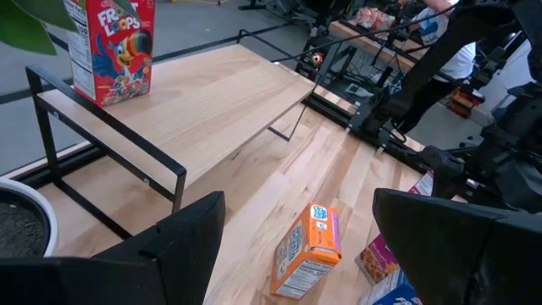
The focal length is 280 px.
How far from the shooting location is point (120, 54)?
0.293 m

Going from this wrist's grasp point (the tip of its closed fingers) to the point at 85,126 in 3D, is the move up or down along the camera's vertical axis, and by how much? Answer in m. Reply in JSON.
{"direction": "up", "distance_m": 0.049}

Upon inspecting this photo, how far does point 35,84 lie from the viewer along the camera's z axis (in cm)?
28.9

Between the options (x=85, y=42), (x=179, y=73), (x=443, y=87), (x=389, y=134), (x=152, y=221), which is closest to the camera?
(x=85, y=42)

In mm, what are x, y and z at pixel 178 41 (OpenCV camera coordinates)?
(-854, -1017, 2456)

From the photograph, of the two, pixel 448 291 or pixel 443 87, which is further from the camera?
pixel 443 87

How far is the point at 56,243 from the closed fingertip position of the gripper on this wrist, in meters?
0.206

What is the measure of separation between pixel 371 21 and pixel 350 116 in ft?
4.749

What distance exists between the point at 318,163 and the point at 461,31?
0.385 meters

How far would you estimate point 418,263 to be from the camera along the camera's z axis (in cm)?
7.9

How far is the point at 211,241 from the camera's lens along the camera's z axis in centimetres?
8.9

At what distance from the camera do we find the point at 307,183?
1.860ft

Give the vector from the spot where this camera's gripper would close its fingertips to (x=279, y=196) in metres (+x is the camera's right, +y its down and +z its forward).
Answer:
(0.002, 0.059, 0.402)

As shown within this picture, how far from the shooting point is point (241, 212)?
1.502 ft

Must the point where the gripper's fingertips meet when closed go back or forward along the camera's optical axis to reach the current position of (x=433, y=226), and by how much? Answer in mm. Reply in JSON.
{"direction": "back", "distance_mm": 38}

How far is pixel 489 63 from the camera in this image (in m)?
1.691

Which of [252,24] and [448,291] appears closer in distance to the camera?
[448,291]

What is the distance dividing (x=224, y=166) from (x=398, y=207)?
17.79 inches

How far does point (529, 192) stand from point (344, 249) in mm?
265

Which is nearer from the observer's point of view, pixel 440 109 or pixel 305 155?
pixel 305 155

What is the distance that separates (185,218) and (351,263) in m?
0.440

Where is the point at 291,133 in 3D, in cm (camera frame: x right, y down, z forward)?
(4.5, -5.3, 67.0)

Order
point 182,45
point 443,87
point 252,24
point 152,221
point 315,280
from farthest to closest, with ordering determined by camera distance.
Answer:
point 252,24 > point 182,45 > point 443,87 > point 152,221 > point 315,280

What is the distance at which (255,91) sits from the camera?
464 millimetres

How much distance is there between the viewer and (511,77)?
311.6 centimetres

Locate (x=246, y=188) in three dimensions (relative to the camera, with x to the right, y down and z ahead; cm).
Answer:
(-4.8, 6.0, 50.0)

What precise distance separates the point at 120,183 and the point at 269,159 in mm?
281
